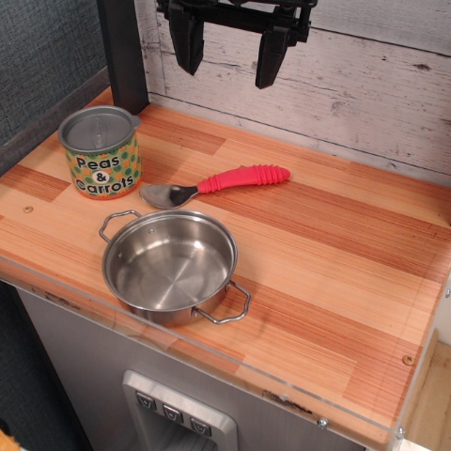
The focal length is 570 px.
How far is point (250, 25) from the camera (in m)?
0.368
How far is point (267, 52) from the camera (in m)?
0.369
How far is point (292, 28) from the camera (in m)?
0.362
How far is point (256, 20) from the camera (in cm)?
36.3
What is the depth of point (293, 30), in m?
0.363
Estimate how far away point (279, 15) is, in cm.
35.6
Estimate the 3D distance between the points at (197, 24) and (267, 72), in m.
0.058
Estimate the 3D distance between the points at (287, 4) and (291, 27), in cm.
1.8
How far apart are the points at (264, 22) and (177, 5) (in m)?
0.056
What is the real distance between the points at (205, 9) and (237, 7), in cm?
2.1
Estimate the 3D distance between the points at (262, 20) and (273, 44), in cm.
1.7
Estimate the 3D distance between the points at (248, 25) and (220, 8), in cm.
2.1
